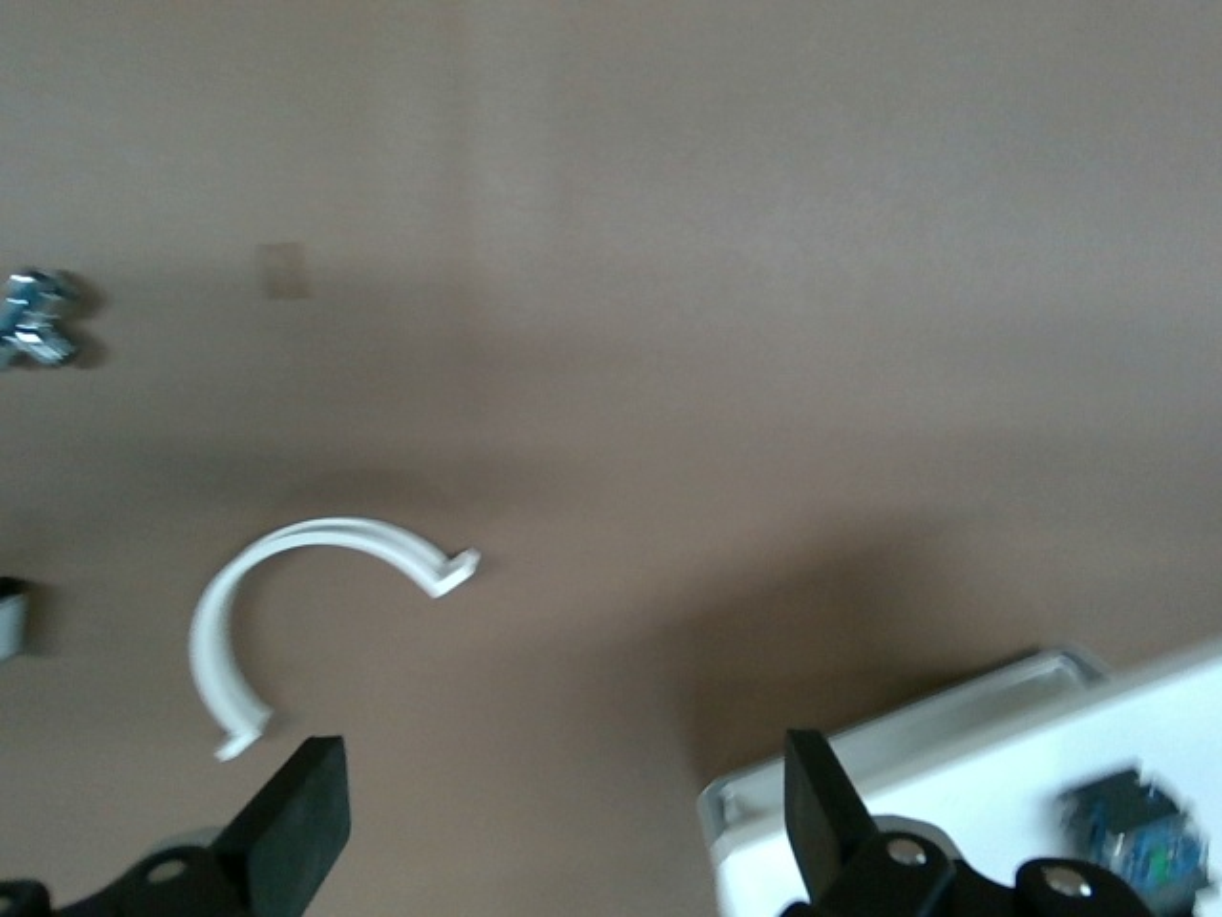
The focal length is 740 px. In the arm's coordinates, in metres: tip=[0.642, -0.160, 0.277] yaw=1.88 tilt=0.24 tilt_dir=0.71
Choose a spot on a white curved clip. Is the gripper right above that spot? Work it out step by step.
White curved clip: pixel (235, 705)
Where the gripper would land: (552, 425)
Gap right in the image ≈ -0.201 m
Gap up in the image ≈ -0.163 m
Image right, in the arm's axes = (cos(yaw), sin(yaw)) = (cos(1.88), sin(1.88)) = (-0.304, 0.953)
Image up, in the arm's axes = (-sin(yaw), cos(yaw)) = (-0.953, -0.304)
Move = gap right × image right + gap up × image up = -0.201 × (-0.304, 0.953) + (-0.163) × (-0.953, -0.304) = (0.216, -0.142) m
Target = tip + move = (0.642, -0.160) + (0.216, -0.142) = (0.858, -0.302) m
Length of the move = √(0.216² + (-0.142)²) = 0.258 m
Lined up (within 0.02 m)? 0.258 ≥ 0.02, so no
